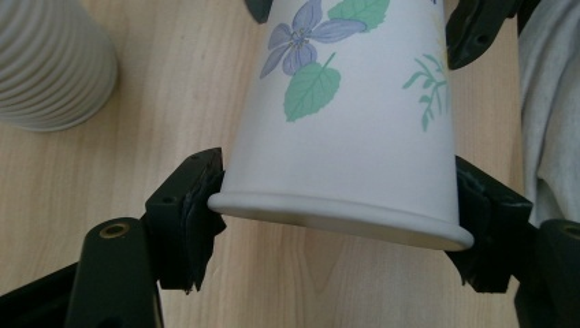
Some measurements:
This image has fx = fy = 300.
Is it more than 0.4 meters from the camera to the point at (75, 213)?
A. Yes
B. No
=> B
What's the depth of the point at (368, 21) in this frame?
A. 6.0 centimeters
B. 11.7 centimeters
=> A
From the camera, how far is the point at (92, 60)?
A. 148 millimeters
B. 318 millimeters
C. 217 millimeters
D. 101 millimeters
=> A
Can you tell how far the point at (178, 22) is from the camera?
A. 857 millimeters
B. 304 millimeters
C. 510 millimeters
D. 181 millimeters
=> D
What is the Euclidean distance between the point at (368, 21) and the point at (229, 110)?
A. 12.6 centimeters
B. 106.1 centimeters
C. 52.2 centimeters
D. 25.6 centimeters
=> A
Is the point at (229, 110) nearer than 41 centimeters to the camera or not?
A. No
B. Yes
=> B
